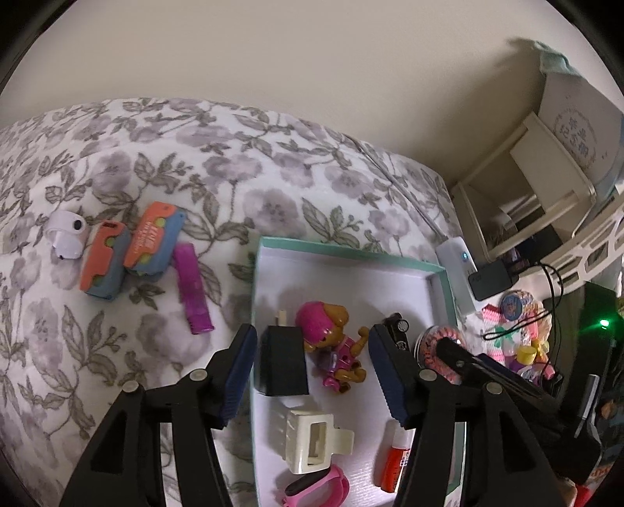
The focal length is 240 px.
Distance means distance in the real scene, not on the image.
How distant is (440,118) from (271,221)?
0.383 m

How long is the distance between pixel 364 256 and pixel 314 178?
0.414 ft

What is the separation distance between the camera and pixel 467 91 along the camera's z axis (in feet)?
0.898

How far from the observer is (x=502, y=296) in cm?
35.4

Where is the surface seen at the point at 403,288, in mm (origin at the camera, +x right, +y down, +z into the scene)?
(109, 23, 269)

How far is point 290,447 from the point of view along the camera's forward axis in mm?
146

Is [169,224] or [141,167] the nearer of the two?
[169,224]

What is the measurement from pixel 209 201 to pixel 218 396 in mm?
208

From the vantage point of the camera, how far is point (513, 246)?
331mm

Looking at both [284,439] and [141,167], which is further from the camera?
[141,167]

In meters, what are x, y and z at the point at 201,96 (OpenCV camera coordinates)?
(-0.182, -0.285, 0.291)

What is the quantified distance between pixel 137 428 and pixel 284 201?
249 mm

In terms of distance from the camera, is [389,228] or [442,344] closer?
[442,344]

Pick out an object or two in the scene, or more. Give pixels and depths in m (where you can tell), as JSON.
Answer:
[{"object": "black charger block", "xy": [283, 367], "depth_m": 0.152}, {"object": "purple comb", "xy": [191, 289], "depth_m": 0.181}, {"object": "white earbud case", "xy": [66, 234]}, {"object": "black toy car", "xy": [398, 332], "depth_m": 0.205}, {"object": "cream hair clip", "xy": [312, 441], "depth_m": 0.147}, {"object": "teal-rimmed white tray", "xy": [343, 254], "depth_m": 0.231}]

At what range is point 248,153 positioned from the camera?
269mm

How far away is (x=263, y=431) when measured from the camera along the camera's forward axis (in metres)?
0.160

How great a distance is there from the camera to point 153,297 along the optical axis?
172 millimetres

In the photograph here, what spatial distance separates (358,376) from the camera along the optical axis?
0.181 meters
